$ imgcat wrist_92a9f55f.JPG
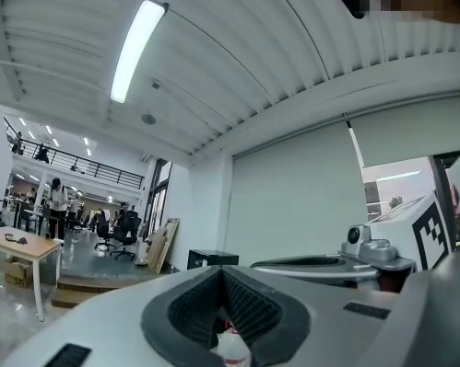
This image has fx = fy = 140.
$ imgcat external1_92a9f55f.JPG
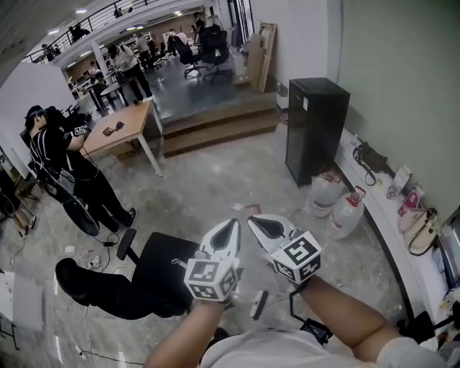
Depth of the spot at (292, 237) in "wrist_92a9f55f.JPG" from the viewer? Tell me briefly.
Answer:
Somewhere near 1.40 m.
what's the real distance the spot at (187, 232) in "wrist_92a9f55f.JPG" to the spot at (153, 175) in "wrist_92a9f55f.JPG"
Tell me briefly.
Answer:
About 5.27 m apart.
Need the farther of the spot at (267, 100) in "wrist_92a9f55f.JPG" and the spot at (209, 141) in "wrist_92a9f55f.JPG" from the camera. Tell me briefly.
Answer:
the spot at (209, 141) in "wrist_92a9f55f.JPG"
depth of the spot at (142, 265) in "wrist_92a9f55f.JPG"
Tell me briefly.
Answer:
Estimated at 2.46 m.
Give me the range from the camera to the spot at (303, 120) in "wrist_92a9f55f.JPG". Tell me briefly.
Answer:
Approximately 1.56 m.
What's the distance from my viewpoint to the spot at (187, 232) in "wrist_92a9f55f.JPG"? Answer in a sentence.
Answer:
It's roughly 2.46 m from the lens.
